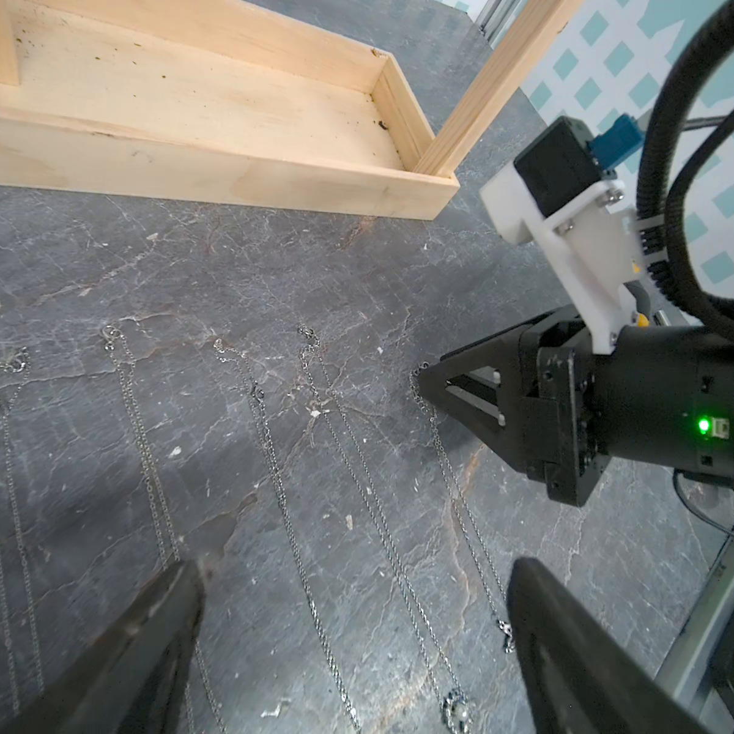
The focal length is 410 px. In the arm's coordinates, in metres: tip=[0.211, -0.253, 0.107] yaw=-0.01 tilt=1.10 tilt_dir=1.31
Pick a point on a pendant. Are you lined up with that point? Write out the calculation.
Pendant: at (457, 709)
Spot straight below the gripper: (244, 609)
Offset right in the image ≈ 0.103 m
Offset up in the image ≈ -0.035 m
Image right, in the arm's axes = (cos(yaw), sin(yaw)) = (cos(-0.01), sin(-0.01)) = (1.000, -0.010)
Image up, in the arm's axes = (-sin(yaw), cos(yaw)) = (0.010, 1.000)
Move = offset right × image right + offset up × image up = 0.103 × (1.000, -0.010) + (-0.035) × (0.010, 1.000) = (0.103, -0.036) m
Target = tip + move = (0.211, -0.253) + (0.103, -0.036) = (0.314, -0.289) m
Length of the move = √(0.103² + (-0.036)²) = 0.109 m
Lined up (within 0.02 m)? 0.109 ≥ 0.02, so no
